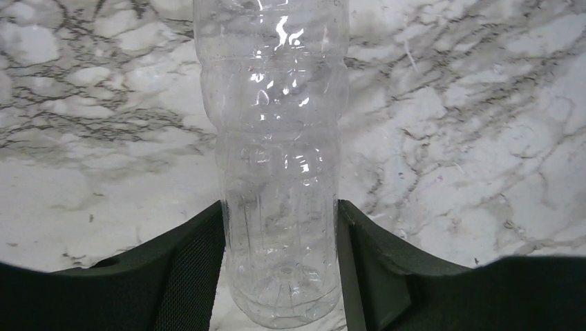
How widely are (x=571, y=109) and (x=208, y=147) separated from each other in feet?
1.036

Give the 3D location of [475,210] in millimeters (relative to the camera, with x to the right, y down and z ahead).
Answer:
(168, 39, 278)

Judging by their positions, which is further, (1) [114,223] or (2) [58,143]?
(1) [114,223]

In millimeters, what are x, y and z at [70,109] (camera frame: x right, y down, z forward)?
(-147, -39, 193)

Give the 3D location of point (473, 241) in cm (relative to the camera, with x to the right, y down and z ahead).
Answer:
(17.2, 7.0, 28.8)

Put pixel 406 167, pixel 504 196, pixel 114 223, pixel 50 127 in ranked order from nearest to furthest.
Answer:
1. pixel 50 127
2. pixel 114 223
3. pixel 406 167
4. pixel 504 196

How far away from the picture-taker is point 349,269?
111 mm

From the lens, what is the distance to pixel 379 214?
0.260 m

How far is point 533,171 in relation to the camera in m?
0.277

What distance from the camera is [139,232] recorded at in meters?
0.225

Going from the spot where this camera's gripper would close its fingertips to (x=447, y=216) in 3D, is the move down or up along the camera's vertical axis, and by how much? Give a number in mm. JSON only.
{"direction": "down", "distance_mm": 25}

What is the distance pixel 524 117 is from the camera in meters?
0.258

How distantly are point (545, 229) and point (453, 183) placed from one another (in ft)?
0.423

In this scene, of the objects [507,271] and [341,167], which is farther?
[341,167]

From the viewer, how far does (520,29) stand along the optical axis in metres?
0.234

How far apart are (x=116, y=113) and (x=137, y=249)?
15.1cm

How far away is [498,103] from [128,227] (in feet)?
1.026

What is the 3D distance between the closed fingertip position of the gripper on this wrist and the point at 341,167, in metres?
0.103

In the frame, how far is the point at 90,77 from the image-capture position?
190mm

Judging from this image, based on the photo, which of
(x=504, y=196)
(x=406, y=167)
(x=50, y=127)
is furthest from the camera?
(x=504, y=196)

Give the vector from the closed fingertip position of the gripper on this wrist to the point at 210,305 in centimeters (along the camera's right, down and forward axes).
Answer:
(-2.5, 3.3, -3.7)

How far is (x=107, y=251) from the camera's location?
225 millimetres

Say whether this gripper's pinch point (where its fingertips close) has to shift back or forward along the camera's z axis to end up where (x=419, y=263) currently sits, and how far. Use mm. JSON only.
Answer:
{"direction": "back", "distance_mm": 78}

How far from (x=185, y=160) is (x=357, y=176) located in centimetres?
13.4

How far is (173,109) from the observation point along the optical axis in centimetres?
20.5

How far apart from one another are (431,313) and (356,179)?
0.635 feet

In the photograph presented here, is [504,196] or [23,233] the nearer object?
[23,233]
